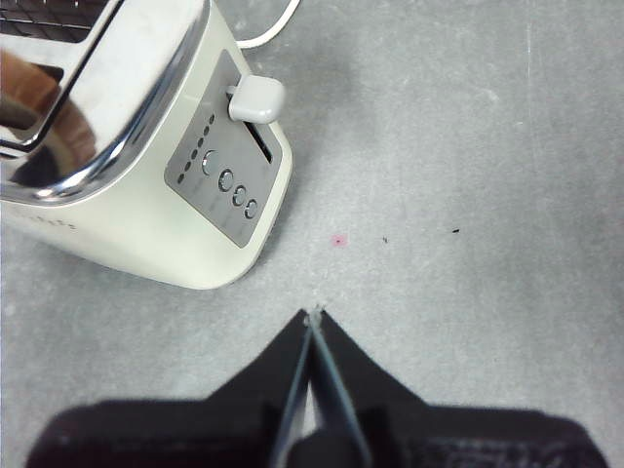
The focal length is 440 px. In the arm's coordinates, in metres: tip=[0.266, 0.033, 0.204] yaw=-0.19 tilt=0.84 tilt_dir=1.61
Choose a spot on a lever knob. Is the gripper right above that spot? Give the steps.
Lever knob: pixel (256, 98)
Spot straight below the gripper: (382, 388)
Error right in the image: about -0.048 m
Error up in the image: about 0.136 m
Image right, in the arm's axes = (cos(yaw), sin(yaw)) = (cos(-0.19), sin(-0.19)) = (0.982, -0.189)
Image up, in the arm's axes = (-sin(yaw), cos(yaw)) = (0.189, 0.982)
Move = error right * image right + error up * image up = -0.048 * (0.982, -0.189) + 0.136 * (0.189, 0.982) = (-0.021, 0.143) m
Target = tip + move = (0.266, 0.033) + (-0.021, 0.143) = (0.245, 0.176) m
Length of the move = sqrt((-0.021)^2 + 0.143^2) = 0.145 m
Lined up (within 0.02 m)? 0.145 >= 0.02, so no
